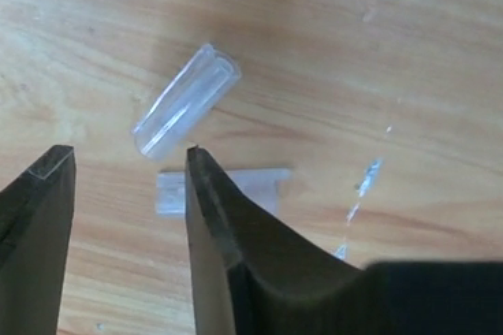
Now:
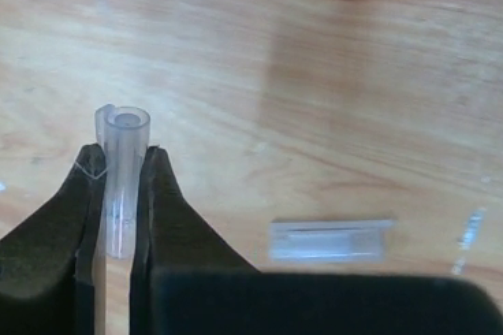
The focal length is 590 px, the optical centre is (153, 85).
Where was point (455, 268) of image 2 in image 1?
[350, 214]
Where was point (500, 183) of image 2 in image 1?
[404, 132]
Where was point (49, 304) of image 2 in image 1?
on the gripper
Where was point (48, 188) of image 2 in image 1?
out of view
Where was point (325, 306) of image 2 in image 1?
on the gripper
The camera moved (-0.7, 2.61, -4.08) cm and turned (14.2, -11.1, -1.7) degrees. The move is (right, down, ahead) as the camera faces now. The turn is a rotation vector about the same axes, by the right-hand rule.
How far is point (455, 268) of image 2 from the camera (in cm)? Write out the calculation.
In image 1: (350, 214)
Lens distortion: small
With the camera's turn undone = (350, 214) rotated by (-14.2, 11.1, 1.7) degrees = (509, 411)
Shift in y = 411 - 268 = 143 px
Pixels from centre = 411 - 85 = 326 px
Depth = (focal length * move down - pixels from centre * move ahead) / shift = (590 * 2.61 - 326 * (-4.08)) / 143 = (1539.9 - (-1330.08)) / 143 = 2869.98 / 143 = 20.1 cm
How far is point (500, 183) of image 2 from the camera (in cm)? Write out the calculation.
In image 1: (404, 132)
Lens distortion: small
With the camera's turn undone = (404, 132) rotated by (-14.2, 11.1, 1.7) degrees = (570, 312)
Shift in y = 312 - 183 = 129 px
Pixels from centre = 312 - 85 = 227 px
Depth = (focal length * move down - pixels from centre * move ahead) / shift = (590 * 2.61 - 227 * (-4.08)) / 129 = (1539.9 - (-926.16)) / 129 = 2466.06 / 129 = 19.1 cm
